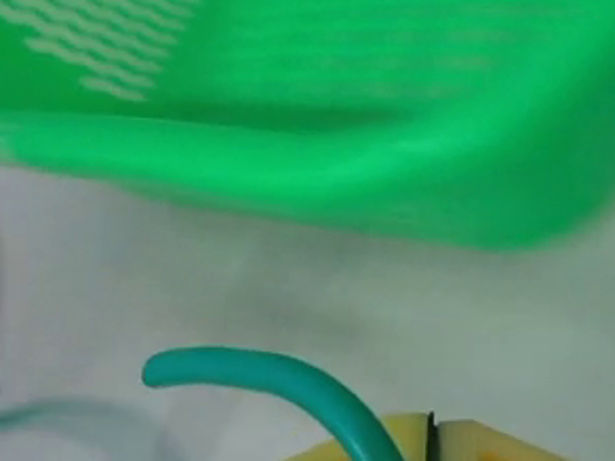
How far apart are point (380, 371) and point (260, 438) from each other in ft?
0.133

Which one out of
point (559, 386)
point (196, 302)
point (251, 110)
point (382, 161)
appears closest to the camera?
point (382, 161)

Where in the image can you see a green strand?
(327, 409)

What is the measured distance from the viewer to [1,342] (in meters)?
0.334

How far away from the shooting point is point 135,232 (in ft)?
1.060

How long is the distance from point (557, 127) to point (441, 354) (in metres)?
0.107

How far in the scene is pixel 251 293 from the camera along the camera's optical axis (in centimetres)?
27.6

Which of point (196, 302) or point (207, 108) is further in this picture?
point (207, 108)

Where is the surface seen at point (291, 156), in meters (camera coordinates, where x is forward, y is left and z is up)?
(0.151, 0.003, 0.013)

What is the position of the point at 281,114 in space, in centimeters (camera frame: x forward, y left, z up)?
(30.6, 0.9, 4.3)

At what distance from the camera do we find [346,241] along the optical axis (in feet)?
0.866

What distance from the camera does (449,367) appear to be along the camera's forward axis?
0.223 m

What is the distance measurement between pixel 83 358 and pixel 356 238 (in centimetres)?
10.9

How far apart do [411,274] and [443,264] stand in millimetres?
10

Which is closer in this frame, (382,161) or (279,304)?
(382,161)

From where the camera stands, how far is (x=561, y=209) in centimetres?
20.2

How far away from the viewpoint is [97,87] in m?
0.327

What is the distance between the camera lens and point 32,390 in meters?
0.310
